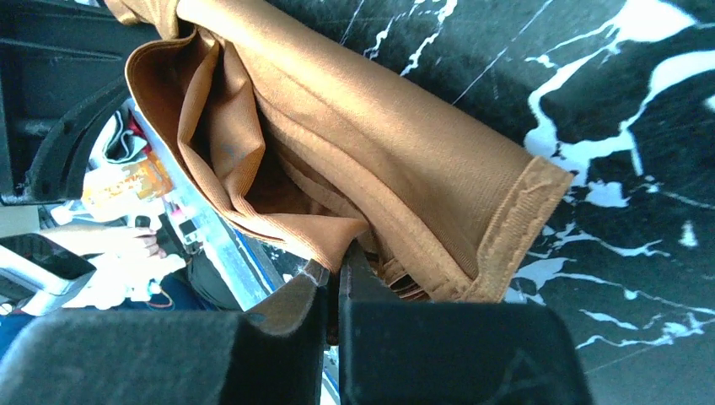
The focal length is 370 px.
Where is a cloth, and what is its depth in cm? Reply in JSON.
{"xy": [324, 152], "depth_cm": 13.1}
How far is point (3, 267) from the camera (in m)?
0.18
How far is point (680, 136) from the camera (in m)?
0.06
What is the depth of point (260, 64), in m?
0.14
